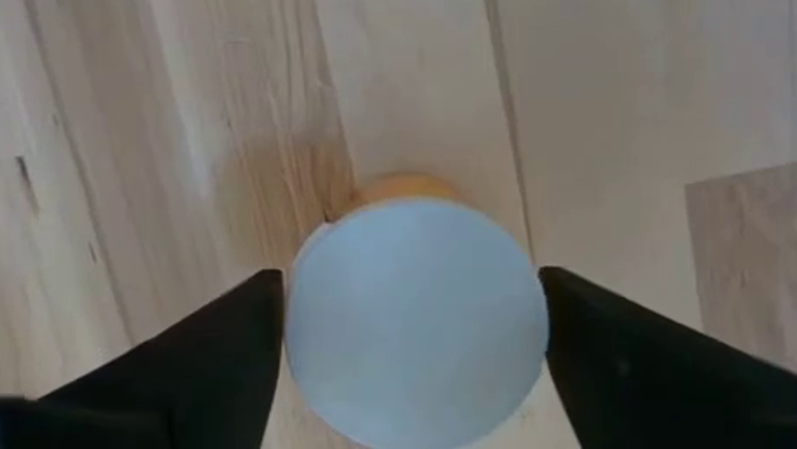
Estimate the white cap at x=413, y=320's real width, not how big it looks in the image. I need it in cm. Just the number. 4.9
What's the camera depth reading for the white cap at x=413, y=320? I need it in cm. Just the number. 10.1
